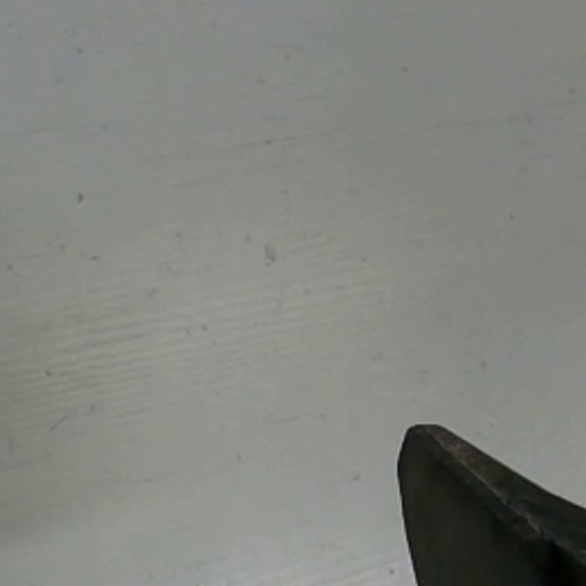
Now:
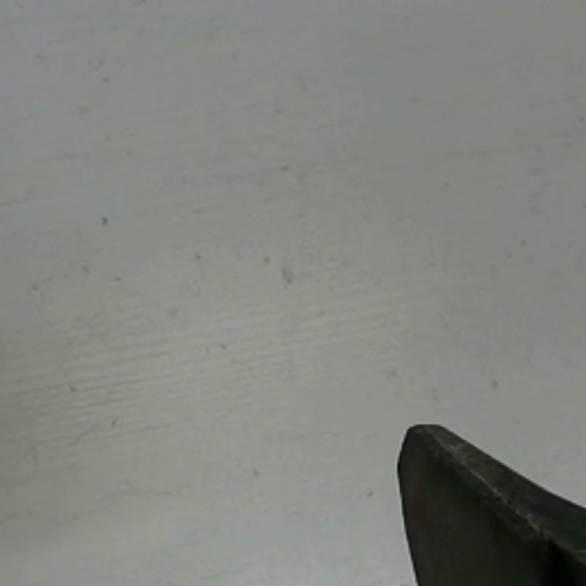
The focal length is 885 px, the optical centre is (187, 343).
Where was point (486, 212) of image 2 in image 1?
[474, 186]
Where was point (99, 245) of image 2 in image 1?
[75, 224]
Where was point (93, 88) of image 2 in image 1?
[67, 58]
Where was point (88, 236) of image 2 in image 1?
[64, 214]
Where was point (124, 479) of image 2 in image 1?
[104, 466]
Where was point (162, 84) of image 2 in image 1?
[139, 54]
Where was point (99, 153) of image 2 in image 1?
[74, 127]
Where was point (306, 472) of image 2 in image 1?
[291, 456]
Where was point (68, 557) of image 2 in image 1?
[46, 548]
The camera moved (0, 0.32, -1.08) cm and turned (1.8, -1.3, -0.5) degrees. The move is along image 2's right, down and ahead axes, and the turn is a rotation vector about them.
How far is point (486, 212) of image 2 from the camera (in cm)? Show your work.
Match in image 1: (474, 186)
Lens distortion: small
Corrected for the turn = (474, 186) rotated by (-1.8, 1.3, 0.5) degrees = (496, 216)
Shift in x = 496 - 486 = 10 px
Pixels from centre = 496 - 187 = 309 px
Depth = (focal length × move right - pixels from centre × move ahead) / shift = (885 × 0 - 309 × (-1.08)) / 10 = (0 - (-333.72)) / 10 = 333.72 / 10 = 33.4 cm
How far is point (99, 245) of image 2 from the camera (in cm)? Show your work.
Match in image 1: (75, 224)
Lens distortion: small
Corrected for the turn = (75, 224) rotated by (-1.8, 1.3, 0.5) degrees = (97, 252)
Shift in y = 252 - 245 = 7 px, too small to triangulate
Depth ≈ 31.3 cm
